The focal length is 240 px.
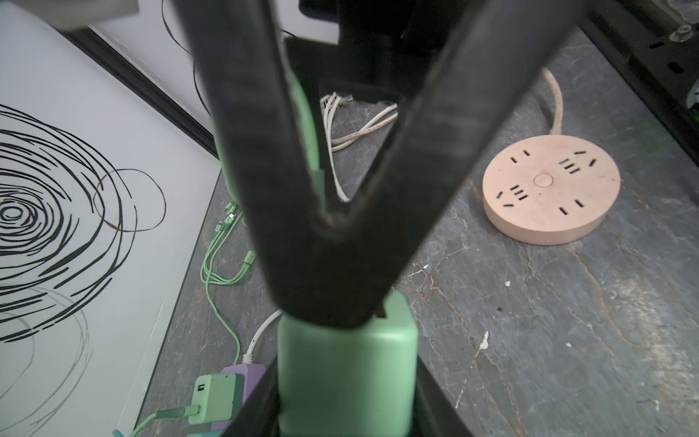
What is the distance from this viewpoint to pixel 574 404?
179 mm

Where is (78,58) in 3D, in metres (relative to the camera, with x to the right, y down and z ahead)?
(-0.494, -0.281, 0.447)

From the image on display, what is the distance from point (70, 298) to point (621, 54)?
0.80 m

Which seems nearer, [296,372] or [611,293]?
[296,372]

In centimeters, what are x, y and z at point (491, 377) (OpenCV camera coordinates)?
(12.3, 12.4, 20.8)

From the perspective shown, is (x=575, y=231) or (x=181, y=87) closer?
(x=575, y=231)

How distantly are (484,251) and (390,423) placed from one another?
0.746 feet

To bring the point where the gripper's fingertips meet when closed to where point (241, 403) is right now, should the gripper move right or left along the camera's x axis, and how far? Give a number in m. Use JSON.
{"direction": "left", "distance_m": 0.119}

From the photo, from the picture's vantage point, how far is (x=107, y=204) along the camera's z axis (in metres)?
0.45

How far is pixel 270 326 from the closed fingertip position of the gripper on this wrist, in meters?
0.28

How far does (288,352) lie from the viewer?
67 mm

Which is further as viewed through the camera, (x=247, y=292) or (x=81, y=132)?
(x=81, y=132)

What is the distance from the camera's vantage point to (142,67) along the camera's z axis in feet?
1.66

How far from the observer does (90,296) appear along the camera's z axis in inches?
15.89

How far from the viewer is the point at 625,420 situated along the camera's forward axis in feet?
0.54

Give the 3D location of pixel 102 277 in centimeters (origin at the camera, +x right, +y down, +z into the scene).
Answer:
(-42.4, 8.9, 42.1)

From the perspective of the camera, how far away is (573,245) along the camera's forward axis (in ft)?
0.72

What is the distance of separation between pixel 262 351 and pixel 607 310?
364 mm

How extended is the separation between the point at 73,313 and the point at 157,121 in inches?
15.08

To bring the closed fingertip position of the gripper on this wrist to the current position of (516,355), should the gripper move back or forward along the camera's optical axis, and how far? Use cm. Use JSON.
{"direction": "forward", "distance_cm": 11.2}

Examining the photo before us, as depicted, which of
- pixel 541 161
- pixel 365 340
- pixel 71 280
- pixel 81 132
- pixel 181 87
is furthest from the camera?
pixel 181 87

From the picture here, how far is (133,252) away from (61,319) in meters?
0.13

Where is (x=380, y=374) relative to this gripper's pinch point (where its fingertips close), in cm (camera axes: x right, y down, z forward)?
(1.0, -1.2, -2.8)

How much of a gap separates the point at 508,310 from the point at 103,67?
30.03 inches

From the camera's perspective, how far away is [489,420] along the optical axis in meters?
0.20

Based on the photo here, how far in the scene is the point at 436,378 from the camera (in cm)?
22.6

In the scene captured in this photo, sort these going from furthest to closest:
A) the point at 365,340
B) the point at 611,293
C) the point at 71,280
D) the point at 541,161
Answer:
the point at 71,280
the point at 541,161
the point at 611,293
the point at 365,340
